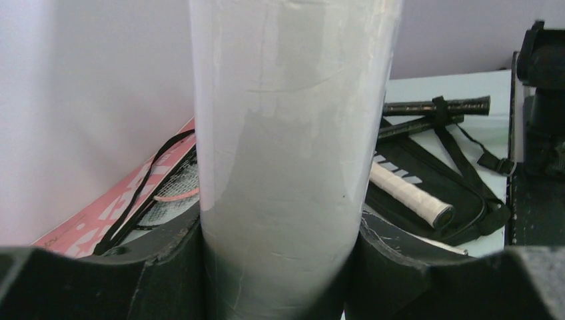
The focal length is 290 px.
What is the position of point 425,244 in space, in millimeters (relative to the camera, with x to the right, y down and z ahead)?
(39, 23, 79)

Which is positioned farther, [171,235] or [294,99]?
[171,235]

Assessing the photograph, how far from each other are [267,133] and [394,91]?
65.0cm

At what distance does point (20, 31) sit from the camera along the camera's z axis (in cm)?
52.5

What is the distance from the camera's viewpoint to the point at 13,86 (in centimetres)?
52.3

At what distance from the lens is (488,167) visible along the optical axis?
38.0 centimetres

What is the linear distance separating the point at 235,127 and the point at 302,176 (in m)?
0.021

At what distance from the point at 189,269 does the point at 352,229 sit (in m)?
0.050

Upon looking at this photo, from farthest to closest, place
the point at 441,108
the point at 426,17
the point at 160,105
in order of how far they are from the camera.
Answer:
the point at 160,105 > the point at 426,17 > the point at 441,108

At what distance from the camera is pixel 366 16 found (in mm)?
62

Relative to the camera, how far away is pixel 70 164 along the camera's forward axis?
1.971ft

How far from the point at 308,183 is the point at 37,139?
2.259 ft

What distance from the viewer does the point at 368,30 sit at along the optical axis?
6.4 centimetres

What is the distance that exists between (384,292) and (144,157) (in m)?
0.765

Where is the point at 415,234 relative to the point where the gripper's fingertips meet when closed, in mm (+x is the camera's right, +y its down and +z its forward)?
(152, 66, 176)

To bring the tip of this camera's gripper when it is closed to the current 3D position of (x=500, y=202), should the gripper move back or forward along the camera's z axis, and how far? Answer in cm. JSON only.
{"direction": "forward", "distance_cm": 17.7}

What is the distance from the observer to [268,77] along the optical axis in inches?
2.49

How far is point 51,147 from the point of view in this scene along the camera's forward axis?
574 mm

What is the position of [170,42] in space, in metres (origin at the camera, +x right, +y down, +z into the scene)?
(-0.306, -0.317, 0.763)

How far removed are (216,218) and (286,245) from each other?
22mm

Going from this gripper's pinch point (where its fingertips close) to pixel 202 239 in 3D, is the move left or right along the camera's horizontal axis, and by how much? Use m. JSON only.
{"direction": "left", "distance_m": 0.025}

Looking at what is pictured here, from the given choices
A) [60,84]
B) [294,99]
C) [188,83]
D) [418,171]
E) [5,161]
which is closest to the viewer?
[294,99]

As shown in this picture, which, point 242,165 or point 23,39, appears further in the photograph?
point 23,39

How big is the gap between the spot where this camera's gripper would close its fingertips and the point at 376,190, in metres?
0.282

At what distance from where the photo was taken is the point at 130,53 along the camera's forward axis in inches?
26.91

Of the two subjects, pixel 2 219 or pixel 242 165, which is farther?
pixel 2 219

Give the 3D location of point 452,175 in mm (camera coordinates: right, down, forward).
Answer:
(223, 20, 378)
